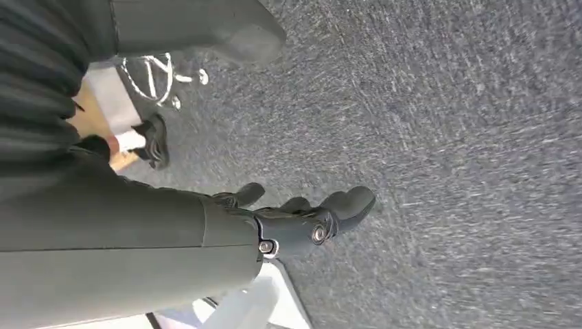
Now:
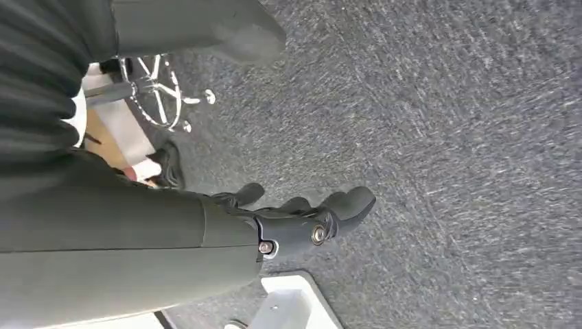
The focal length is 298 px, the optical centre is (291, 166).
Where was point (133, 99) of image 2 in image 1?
[123, 69]
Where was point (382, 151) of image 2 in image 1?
[367, 157]
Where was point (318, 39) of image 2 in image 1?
[319, 37]
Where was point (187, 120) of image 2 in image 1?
[176, 96]
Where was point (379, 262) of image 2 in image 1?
[350, 262]
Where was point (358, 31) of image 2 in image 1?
[359, 36]
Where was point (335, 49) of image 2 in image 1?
[334, 50]
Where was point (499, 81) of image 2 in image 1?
[488, 109]
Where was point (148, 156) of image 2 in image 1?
[133, 127]
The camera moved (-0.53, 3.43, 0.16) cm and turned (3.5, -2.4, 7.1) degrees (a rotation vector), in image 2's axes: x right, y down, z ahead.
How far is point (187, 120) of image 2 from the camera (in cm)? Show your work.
In image 1: (176, 96)
Lens distortion: small
With the camera's turn undone = (176, 96) rotated by (-3.5, 2.4, -7.1) degrees = (185, 129)
Parallax in y = 129 - 120 = 9 px, too small to triangulate
Estimated depth ≈ 107.4 cm
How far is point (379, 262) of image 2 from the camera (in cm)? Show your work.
In image 1: (350, 262)
Lens distortion: small
With the camera's turn undone = (350, 262) rotated by (-3.5, 2.4, -7.1) degrees = (377, 274)
Parallax in y = 274 - 262 = 12 px
Pixels from centre = 274 - 166 = 108 px
Depth = (focal length * move down - pixels from centre * move ahead) / parallax = (298 * 3.43 - 108 * 0.16) / 12 = (1022.14 - 17.28) / 12 = 1004.86 / 12 = 83.7 cm
